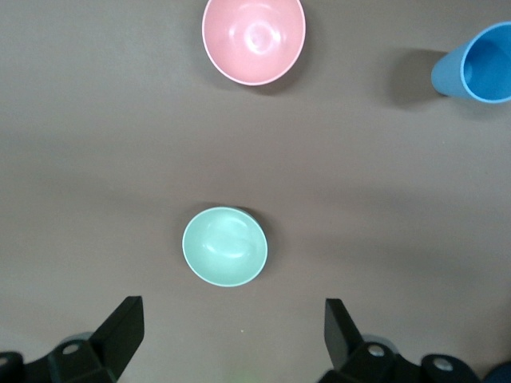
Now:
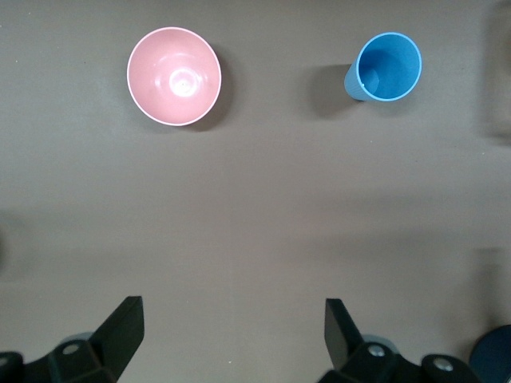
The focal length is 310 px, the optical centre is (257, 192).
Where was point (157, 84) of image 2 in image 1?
[231, 33]
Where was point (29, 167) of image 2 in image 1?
[81, 97]
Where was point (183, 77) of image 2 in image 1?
[260, 32]
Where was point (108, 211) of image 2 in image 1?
[152, 158]
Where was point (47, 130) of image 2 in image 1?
[105, 62]
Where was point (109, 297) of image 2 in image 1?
[137, 243]
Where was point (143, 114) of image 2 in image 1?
[208, 64]
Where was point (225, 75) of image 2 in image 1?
[304, 38]
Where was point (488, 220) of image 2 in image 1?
out of view
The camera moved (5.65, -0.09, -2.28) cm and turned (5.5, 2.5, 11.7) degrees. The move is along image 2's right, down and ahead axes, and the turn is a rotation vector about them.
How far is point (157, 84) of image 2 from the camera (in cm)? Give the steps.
Same point in image 1: (231, 33)
Lens distortion: small
Without the rotation = (231, 33) rotated by (-5.5, -2.5, -11.7) degrees = (191, 77)
Shift in x = 191 - 157 = 34 px
Pixels from centre = 191 - 257 = -66 px
Depth = (focal length · move right - pixels from centre · move ahead) / shift = (310 · 5.65 - (-66) · (-2.28)) / 34 = (1751.5 - 150.48) / 34 = 1601.02 / 34 = 47.1 cm
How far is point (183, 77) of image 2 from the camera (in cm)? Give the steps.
Same point in image 1: (260, 32)
Lens distortion: small
Without the rotation = (260, 32) rotated by (-5.5, -2.5, -11.7) degrees = (218, 71)
Shift in x = 218 - 183 = 35 px
Pixels from centre = 218 - 257 = -39 px
Depth = (focal length · move right - pixels from centre · move ahead) / shift = (310 · 5.65 - (-39) · (-2.28)) / 35 = (1751.5 - 88.92) / 35 = 1662.58 / 35 = 47.5 cm
